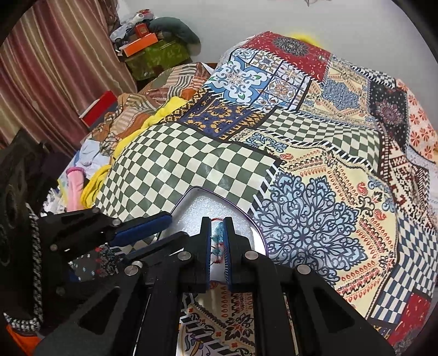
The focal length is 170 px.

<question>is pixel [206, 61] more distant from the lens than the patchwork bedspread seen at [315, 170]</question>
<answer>Yes</answer>
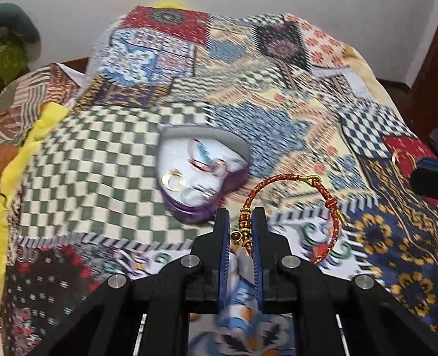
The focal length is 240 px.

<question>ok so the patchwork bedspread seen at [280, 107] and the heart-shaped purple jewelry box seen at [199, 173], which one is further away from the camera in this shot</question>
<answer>The patchwork bedspread</answer>
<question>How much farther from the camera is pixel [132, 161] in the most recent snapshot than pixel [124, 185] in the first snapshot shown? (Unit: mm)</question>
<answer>44 millimetres</answer>
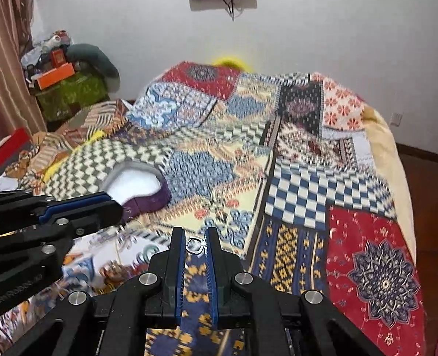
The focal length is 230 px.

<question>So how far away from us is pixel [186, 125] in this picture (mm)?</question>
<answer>555 millimetres</answer>
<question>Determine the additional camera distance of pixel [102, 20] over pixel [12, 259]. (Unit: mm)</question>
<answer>1176 millimetres</answer>
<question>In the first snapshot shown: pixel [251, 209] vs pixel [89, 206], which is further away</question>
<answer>Pixel [89, 206]</answer>
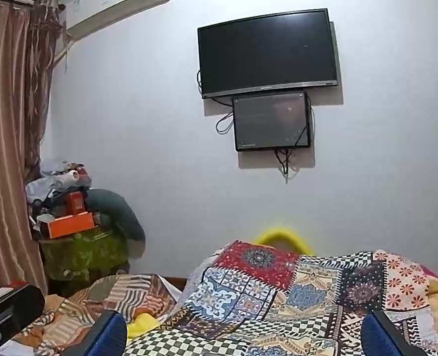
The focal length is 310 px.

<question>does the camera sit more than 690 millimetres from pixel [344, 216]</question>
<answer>Yes</answer>
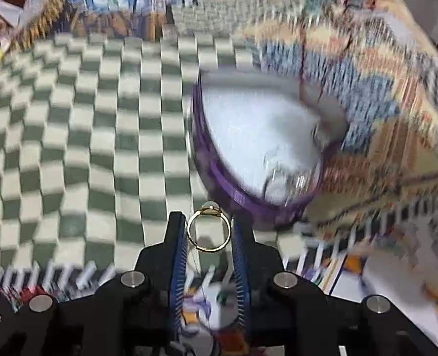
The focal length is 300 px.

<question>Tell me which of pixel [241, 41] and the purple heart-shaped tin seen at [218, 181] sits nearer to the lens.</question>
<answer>The purple heart-shaped tin seen at [218, 181]</answer>
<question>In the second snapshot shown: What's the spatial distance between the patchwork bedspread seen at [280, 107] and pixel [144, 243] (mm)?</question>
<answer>257 millimetres</answer>
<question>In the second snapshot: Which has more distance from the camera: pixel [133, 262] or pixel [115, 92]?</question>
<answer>Pixel [115, 92]</answer>
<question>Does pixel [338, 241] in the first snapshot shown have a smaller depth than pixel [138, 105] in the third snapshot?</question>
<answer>Yes</answer>
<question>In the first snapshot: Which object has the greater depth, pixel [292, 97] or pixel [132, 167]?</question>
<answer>Pixel [292, 97]</answer>
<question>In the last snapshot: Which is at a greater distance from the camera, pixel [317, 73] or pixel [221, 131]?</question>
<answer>Pixel [317, 73]</answer>
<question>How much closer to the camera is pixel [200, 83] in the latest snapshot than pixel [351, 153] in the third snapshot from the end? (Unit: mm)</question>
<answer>298 millimetres</answer>
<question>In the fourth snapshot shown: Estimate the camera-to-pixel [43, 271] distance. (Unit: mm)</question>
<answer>1737 millimetres</answer>
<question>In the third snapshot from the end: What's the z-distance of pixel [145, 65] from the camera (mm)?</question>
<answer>1467 millimetres</answer>
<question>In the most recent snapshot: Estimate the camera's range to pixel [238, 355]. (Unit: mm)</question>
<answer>122 millimetres</answer>
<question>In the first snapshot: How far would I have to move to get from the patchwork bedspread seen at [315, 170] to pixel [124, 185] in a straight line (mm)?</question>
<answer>240 millimetres</answer>
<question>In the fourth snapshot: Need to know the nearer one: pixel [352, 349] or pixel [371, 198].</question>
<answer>Pixel [352, 349]</answer>
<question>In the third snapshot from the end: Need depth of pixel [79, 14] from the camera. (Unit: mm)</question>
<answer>1211 millimetres</answer>
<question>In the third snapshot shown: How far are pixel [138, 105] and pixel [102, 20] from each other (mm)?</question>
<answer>1356 millimetres</answer>
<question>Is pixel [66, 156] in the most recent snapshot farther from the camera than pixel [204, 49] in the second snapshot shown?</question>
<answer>No</answer>
